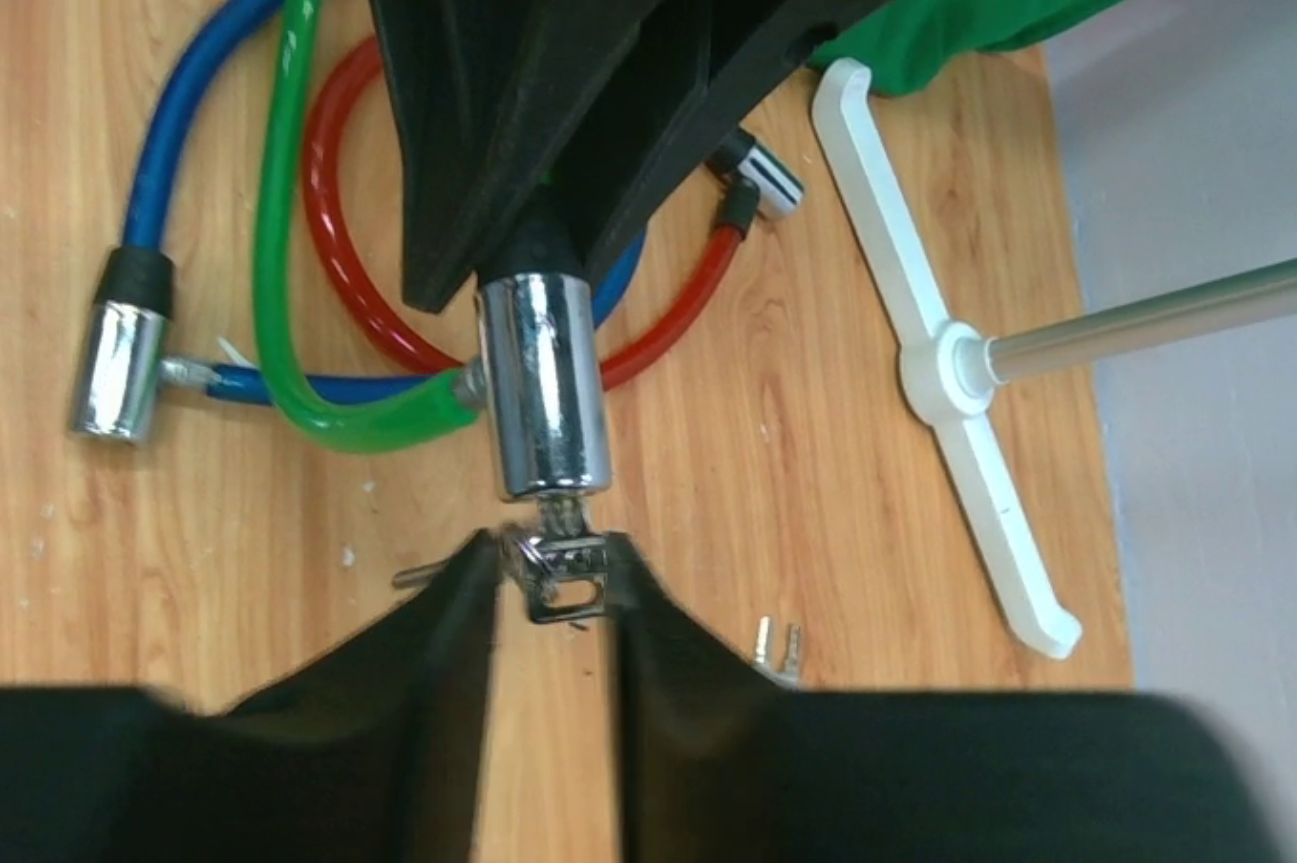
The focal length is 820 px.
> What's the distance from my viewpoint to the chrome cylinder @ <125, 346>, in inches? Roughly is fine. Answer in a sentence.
The depth of the chrome cylinder @ <125, 346> is 9 inches.
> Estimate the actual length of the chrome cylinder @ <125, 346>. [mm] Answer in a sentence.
A ruler laid along the chrome cylinder @ <125, 346> would read about 40 millimetres.
